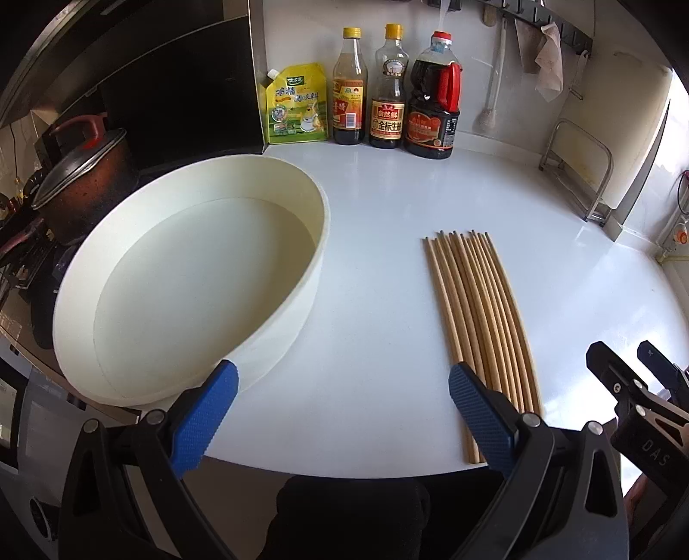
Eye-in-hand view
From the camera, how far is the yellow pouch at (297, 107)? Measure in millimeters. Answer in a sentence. It's about 434 mm away.
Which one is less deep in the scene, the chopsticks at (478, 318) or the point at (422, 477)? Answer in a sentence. The point at (422, 477) is in front.
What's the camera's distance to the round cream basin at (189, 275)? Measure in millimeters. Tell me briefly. Looks like 225 mm.
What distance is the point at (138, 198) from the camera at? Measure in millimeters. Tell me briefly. 241 mm from the camera.
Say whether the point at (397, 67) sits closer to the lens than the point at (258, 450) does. no
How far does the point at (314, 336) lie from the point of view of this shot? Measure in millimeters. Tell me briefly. 217 mm, roughly.
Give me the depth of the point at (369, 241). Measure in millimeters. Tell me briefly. 288 mm or so.
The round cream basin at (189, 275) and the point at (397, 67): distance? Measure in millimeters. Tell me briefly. About 447 mm, straight-line.
